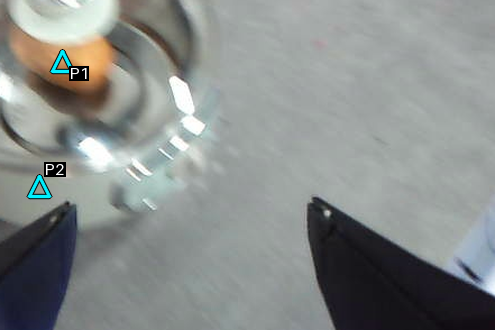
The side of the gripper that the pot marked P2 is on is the left.
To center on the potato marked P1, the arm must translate left.
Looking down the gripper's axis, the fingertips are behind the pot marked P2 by eight inches.
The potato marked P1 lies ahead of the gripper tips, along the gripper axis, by twelve inches.
